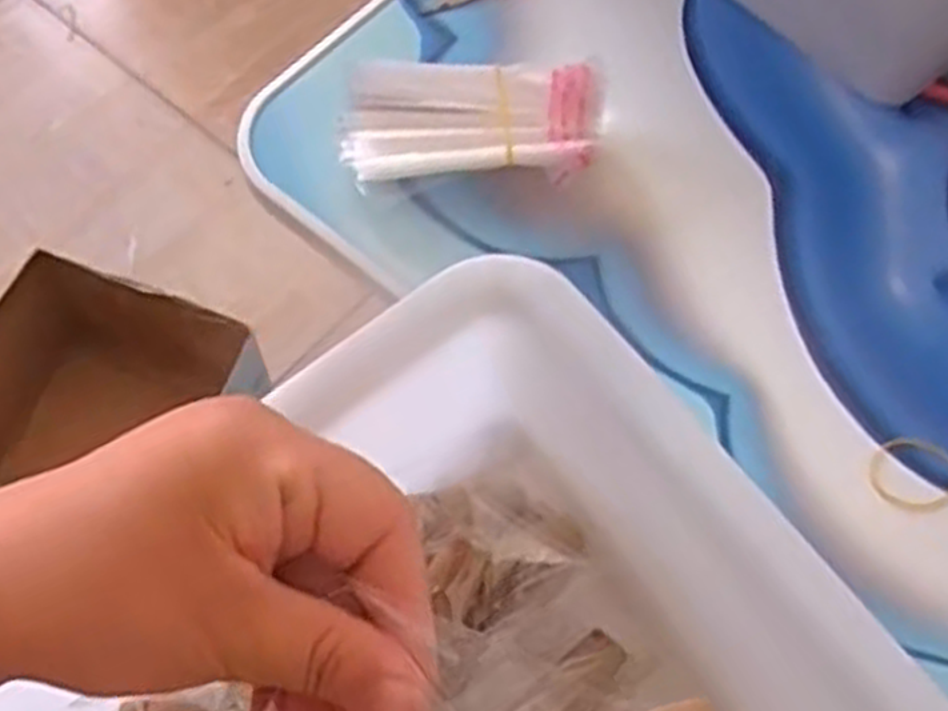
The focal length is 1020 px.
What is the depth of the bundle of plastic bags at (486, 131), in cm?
42.9
